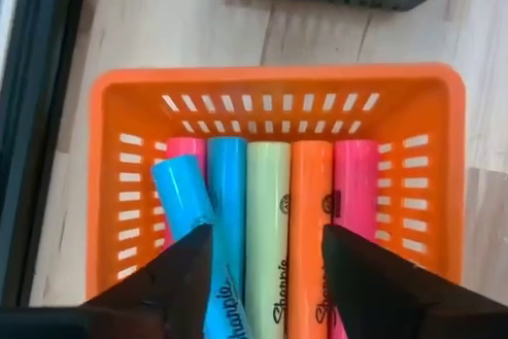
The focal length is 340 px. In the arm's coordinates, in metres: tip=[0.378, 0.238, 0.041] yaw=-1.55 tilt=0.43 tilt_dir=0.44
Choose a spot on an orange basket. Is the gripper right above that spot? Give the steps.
Orange basket: at (387, 103)
Where the gripper would land: (277, 233)
Offset right in the picture ≈ 0.039 m
Offset up in the picture ≈ 0.045 m
Picture right, in the arm's axes = (cos(yaw), sin(yaw)) = (cos(-1.55), sin(-1.55)) = (0.021, -1.000)
Picture up, in the arm's axes = (-sin(yaw), cos(yaw)) = (1.000, 0.021)
Move = offset right × picture right + offset up × picture up = 0.039 × (0.021, -1.000) + 0.045 × (1.000, 0.021) = (0.046, -0.038) m
Goal = tip + move = (0.378, 0.238) + (0.046, -0.038) = (0.424, 0.200) m
Distance to move = √(0.046² + (-0.038)²) = 0.060 m
Lined up (within 0.02 m)? 0.060 ≥ 0.02, so no
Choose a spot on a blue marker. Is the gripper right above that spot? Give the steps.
Blue marker: at (177, 175)
Where the gripper would land: (277, 233)
Offset right in the picture ≈ -0.035 m
Offset up in the picture ≈ 0.023 m
Picture right, in the arm's axes = (cos(yaw), sin(yaw)) = (cos(-1.55), sin(-1.55)) = (0.021, -1.000)
Picture up, in the arm's axes = (-sin(yaw), cos(yaw)) = (1.000, 0.021)
Move = offset right × picture right + offset up × picture up = -0.035 × (0.021, -1.000) + 0.023 × (1.000, 0.021) = (0.022, 0.035) m
Goal = tip + move = (0.378, 0.238) + (0.022, 0.035) = (0.400, 0.273) m
Distance to move = √(0.022² + 0.035²) = 0.041 m
Lined up (within 0.02 m)? 0.041 ≥ 0.02, so no
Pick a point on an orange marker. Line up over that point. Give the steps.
Orange marker: at (312, 150)
Where the gripper would land: (277, 233)
Offset right in the picture ≈ 0.015 m
Offset up in the picture ≈ 0.033 m
Picture right, in the arm's axes = (cos(yaw), sin(yaw)) = (cos(-1.55), sin(-1.55)) = (0.021, -1.000)
Picture up, in the arm's axes = (-sin(yaw), cos(yaw)) = (1.000, 0.021)
Move = offset right × picture right + offset up × picture up = 0.015 × (0.021, -1.000) + 0.033 × (1.000, 0.021) = (0.033, -0.014) m
Goal = tip + move = (0.378, 0.238) + (0.033, -0.014) = (0.411, 0.224) m
Distance to move = √(0.033² + (-0.014)²) = 0.036 m
Lined up before moving (within 0.02 m)? 0.036 ≥ 0.02, so no
